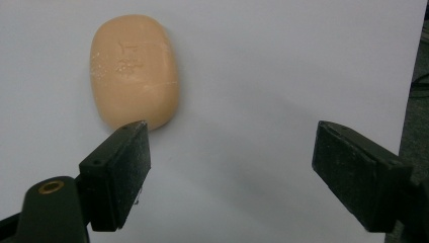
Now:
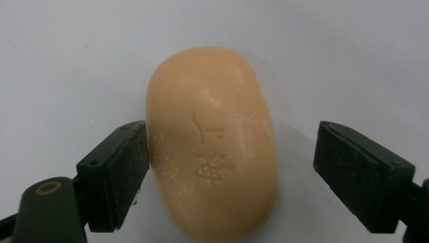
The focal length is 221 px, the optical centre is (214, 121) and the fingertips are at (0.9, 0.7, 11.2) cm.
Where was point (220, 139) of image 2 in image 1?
[134, 52]
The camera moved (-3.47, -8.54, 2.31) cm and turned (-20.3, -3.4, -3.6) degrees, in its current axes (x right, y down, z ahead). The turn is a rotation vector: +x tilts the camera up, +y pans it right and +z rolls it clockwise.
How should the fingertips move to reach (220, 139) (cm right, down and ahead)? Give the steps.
In image 1: (134, 52)
Lens distortion: small
Corrected for the turn = (134, 52) rotated by (20.3, 3.4, 3.6) degrees = (142, -52)
Parallax in y = -52 - 139 = -191 px
Pixels from centre = -52 - 121 = -173 px
Depth = (focal length * move down - pixels from centre * move ahead) / parallax = (221 * (-8.54) - (-173) * 2.31) / (-191) = (-1887.34 - (-399.63)) / (-191) = -1487.71 / (-191) = 7.8 cm
Right of the camera = (x - centre x) * depth / focal length = (220 - 214) * 7.8 / 221 = 0.2 cm
Down from the camera = (y - centre y) * depth / focal length = (139 - 121) * 7.8 / 221 = 0.6 cm
Offset = (right, down, depth) - fingertips = (0.2, 0.6, 7.8) - (0.9, 0.7, 11.2) = (-0.7, -0.1, -3.4) cm
Between the fingers? maybe
